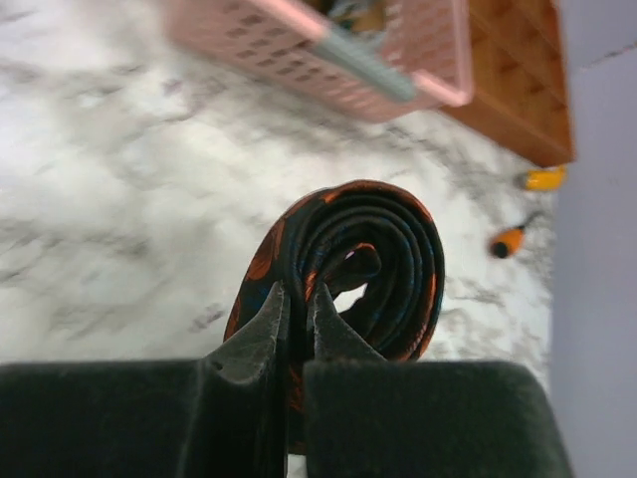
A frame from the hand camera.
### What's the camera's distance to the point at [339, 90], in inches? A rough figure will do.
11 in.

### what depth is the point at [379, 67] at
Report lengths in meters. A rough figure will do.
0.23 m.

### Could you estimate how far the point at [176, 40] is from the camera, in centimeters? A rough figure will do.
22 cm.

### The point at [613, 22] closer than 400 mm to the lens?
No.

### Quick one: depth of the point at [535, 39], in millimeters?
535 mm.

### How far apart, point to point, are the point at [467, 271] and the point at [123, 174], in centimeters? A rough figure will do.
35 cm.

